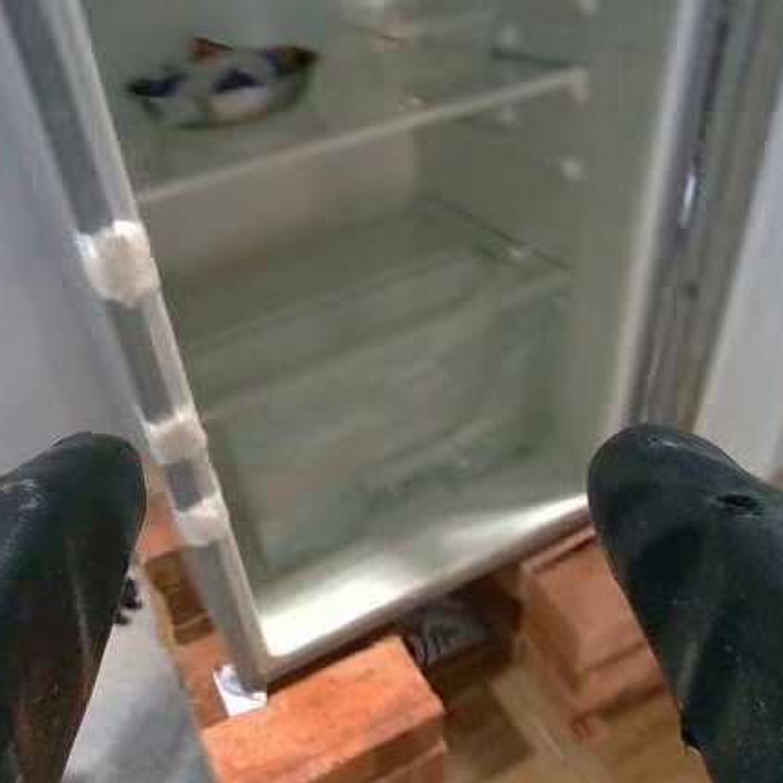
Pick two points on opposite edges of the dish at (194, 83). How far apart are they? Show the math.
Real size ≈ 14.1 cm
Opposite edges: (126, 89), (309, 74)
Size in the image = sqrt((309 - 126)^2 + (89 - 74)^2) = 184 px
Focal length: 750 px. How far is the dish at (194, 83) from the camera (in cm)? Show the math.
Distance = focal length * real size / size in the image = 750 * 14.1 / 184 = 57.5 cm
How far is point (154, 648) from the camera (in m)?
0.994
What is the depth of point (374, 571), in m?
0.743
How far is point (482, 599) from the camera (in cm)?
92.1
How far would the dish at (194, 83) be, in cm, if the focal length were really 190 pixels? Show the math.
Distance = focal length * real size / size in the image = 190 * 14.1 / 184 = 14.6 cm
